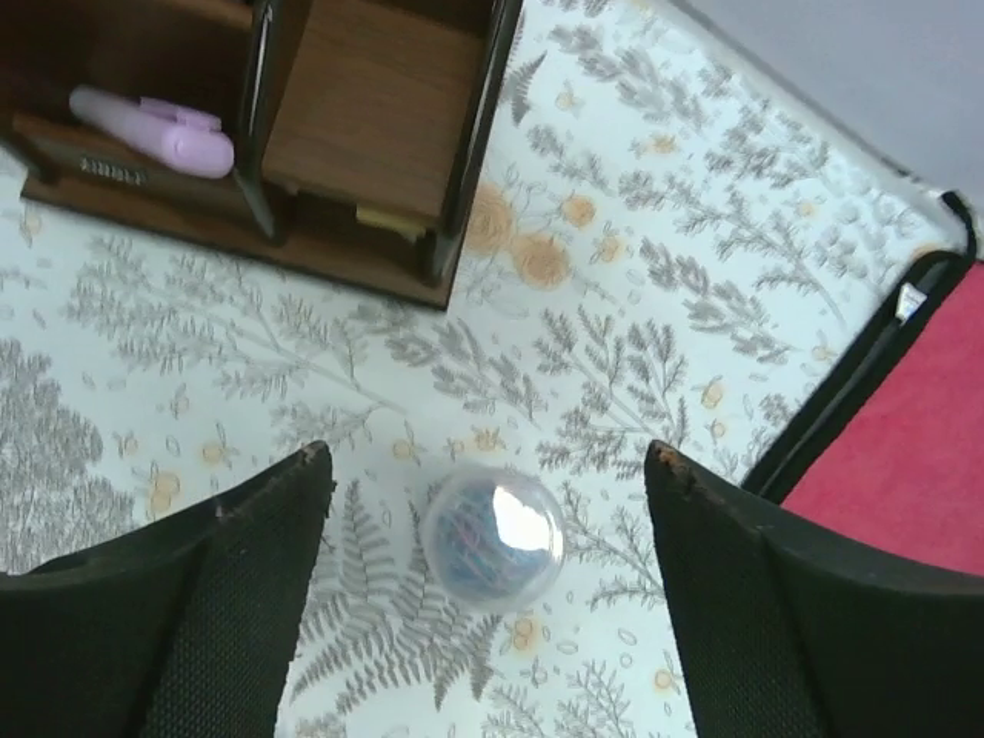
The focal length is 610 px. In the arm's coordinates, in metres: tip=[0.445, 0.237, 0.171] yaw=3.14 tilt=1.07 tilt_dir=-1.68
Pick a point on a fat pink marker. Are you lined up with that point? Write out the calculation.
Fat pink marker: pixel (186, 139)
Spot straight below the gripper: (432, 470)
Offset right in the image ≈ -0.092 m
Offset up in the image ≈ 0.103 m
Image right, in the arm's axes = (cos(yaw), sin(yaw)) = (cos(3.14), sin(3.14)) = (-1.000, 0.002)
Image up, in the arm's axes = (-sin(yaw), cos(yaw)) = (-0.002, -1.000)
Move = offset right × image right + offset up × image up = -0.092 × (-1.000, 0.002) + 0.103 × (-0.002, -1.000) = (0.092, -0.103) m
New position = tip + move = (0.445, 0.237) + (0.092, -0.103) = (0.537, 0.134) m
Length of the move = √(0.092² + (-0.103)²) = 0.138 m
Lined up (within 0.02 m)? 0.138 ≥ 0.02, so no
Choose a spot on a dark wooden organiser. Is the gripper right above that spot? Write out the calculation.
Dark wooden organiser: pixel (354, 103)
Spot straight below the gripper: (432, 470)
Offset right in the image ≈ -0.040 m
Offset up in the image ≈ 0.134 m
Image right, in the arm's axes = (cos(yaw), sin(yaw)) = (cos(3.14), sin(3.14)) = (-1.000, 0.002)
Image up, in the arm's axes = (-sin(yaw), cos(yaw)) = (-0.002, -1.000)
Move = offset right × image right + offset up × image up = -0.040 × (-1.000, 0.002) + 0.134 × (-0.002, -1.000) = (0.040, -0.134) m
New position = tip + move = (0.445, 0.237) + (0.040, -0.134) = (0.485, 0.103) m
Length of the move = √(0.040² + (-0.134)²) = 0.140 m
Lined up (within 0.02 m)? 0.140 ≥ 0.02, so no
